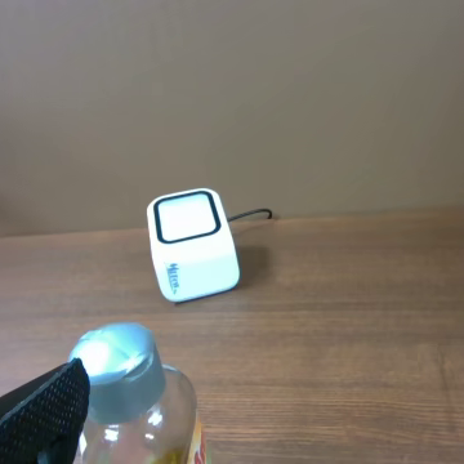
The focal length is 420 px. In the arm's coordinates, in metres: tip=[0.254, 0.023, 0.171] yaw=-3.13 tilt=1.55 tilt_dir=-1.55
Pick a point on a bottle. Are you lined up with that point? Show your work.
Bottle: pixel (143, 427)
Spot straight below the gripper: below the picture
Gap right in the picture ≈ -0.061 m
Gap up in the picture ≈ 0.037 m
Picture right, in the arm's axes = (cos(yaw), sin(yaw)) = (cos(-3.13), sin(-3.13)) = (-1.000, -0.012)
Picture up, in the arm's axes = (-sin(yaw), cos(yaw)) = (0.012, -1.000)
Move = gap right × picture right + gap up × picture up = -0.061 × (-1.000, -0.012) + 0.037 × (0.012, -1.000) = (0.061, -0.036) m
Goal = tip + move = (0.254, 0.023) + (0.061, -0.036) = (0.315, -0.013) m
Distance to move = √(0.061² + (-0.036)²) = 0.071 m
Lined up (within 0.02 m)? 0.071 ≥ 0.02, so no
